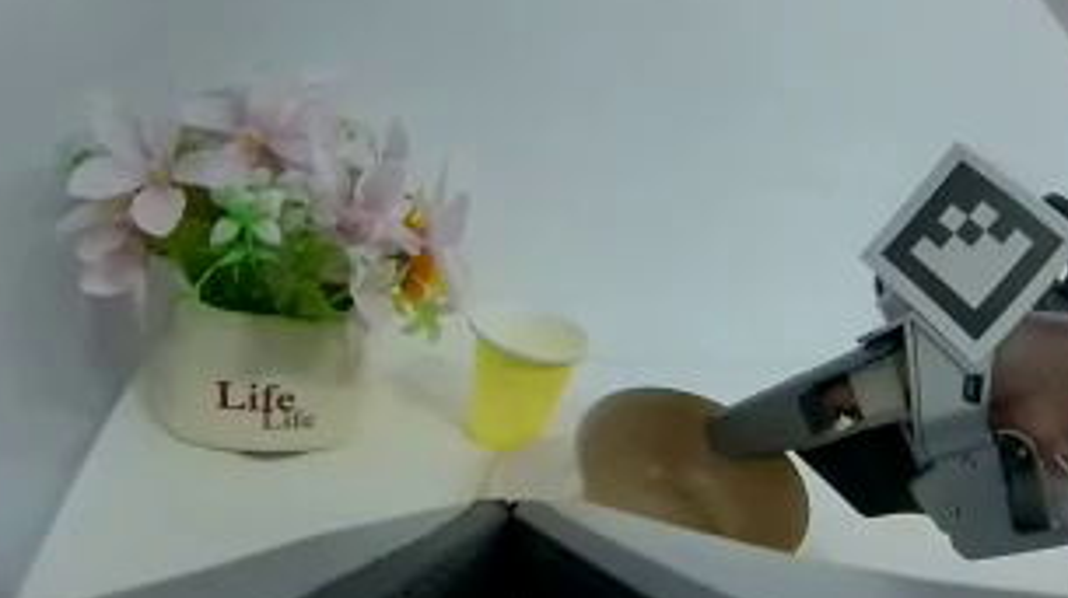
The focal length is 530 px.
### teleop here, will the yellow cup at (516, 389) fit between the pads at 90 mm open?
yes

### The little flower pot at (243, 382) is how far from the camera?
24.1 cm

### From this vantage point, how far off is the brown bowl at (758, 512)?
21.8 cm

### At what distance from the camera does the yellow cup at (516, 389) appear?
29.3 cm

